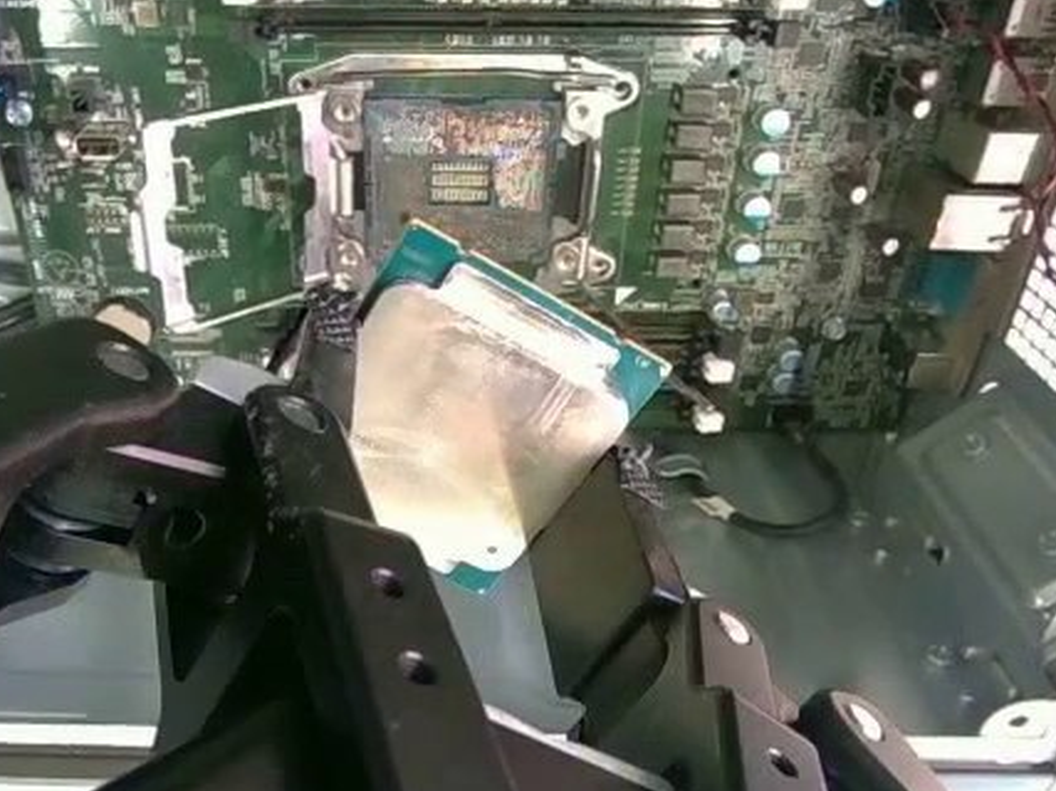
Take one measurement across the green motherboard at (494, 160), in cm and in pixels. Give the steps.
True size ≈ 28.7 cm
Endpoints: (6, 160), (945, 160)
Size in the image = 945 - 6 = 939 px
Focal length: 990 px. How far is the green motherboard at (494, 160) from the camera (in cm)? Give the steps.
Depth = focal length * true size / size in the image = 990 * 28.7 / 939 = 30.3 cm
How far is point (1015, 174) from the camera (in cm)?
27.1
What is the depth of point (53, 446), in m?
0.09
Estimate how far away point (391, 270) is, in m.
0.14
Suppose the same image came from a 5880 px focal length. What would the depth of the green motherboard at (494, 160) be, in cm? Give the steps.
Depth = focal length * true size / size in the image = 5880 * 28.7 / 939 = 179.7 cm
